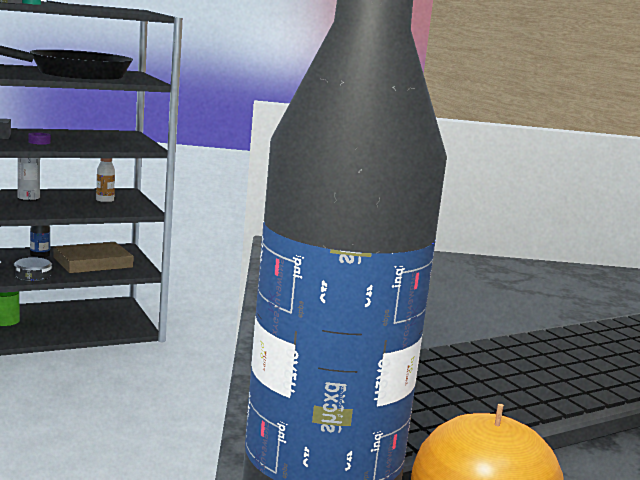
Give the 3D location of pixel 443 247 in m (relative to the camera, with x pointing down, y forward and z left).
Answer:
(0.008, 0.905, -0.130)

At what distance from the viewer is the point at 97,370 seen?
6.570ft

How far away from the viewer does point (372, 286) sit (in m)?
0.348

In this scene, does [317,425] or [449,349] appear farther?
[449,349]

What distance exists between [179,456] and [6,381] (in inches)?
19.33

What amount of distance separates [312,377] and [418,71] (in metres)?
0.134

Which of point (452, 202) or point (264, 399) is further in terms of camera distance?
point (452, 202)

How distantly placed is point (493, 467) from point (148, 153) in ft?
5.788

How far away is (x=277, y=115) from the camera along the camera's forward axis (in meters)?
0.861

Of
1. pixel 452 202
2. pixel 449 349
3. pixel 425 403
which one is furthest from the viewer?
pixel 452 202

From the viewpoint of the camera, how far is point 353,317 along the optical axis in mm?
351

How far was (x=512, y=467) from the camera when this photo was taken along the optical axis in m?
0.375

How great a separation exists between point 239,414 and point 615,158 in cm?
54.2

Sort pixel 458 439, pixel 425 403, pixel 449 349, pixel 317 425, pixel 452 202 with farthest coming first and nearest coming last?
1. pixel 452 202
2. pixel 449 349
3. pixel 425 403
4. pixel 458 439
5. pixel 317 425

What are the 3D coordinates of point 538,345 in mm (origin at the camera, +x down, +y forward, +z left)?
(77, 628, -160)

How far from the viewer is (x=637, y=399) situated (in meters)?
0.558

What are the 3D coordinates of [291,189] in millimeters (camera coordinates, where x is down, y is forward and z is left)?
(-20, 347, 12)

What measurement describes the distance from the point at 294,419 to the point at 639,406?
28.5 centimetres

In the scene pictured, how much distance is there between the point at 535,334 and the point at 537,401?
119 millimetres

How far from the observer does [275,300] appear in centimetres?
36.3

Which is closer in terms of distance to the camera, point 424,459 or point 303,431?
point 303,431

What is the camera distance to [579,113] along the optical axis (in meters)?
4.306

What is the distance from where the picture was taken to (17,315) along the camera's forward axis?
2179mm
